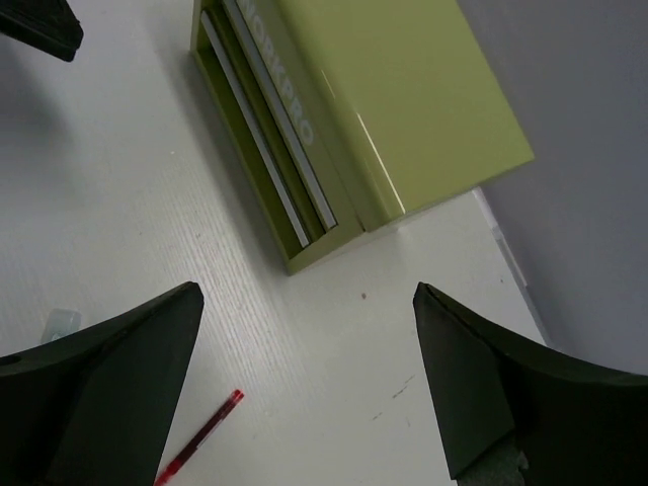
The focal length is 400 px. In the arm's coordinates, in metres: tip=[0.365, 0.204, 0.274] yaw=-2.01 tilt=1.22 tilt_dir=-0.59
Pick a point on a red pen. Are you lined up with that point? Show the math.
Red pen: pixel (237, 395)
Spot straight below the gripper: (218, 339)
Gap right in the picture ≈ 0.021 m
Gap up in the picture ≈ -0.050 m
Picture right, in the arm's axes = (cos(yaw), sin(yaw)) = (cos(-2.01), sin(-2.01)) = (-0.425, -0.905)
Picture up, in the arm's axes = (-sin(yaw), cos(yaw)) = (0.905, -0.425)
Move = gap right × picture right + gap up × picture up = 0.021 × (-0.425, -0.905) + (-0.050) × (0.905, -0.425) = (-0.054, 0.002) m
New position = tip + move = (0.365, 0.204) + (-0.054, 0.002) = (0.311, 0.206) m
Length of the move = √((-0.054)² + 0.002²) = 0.054 m
Lined up (within 0.02 m)? 0.054 ≥ 0.02, so no
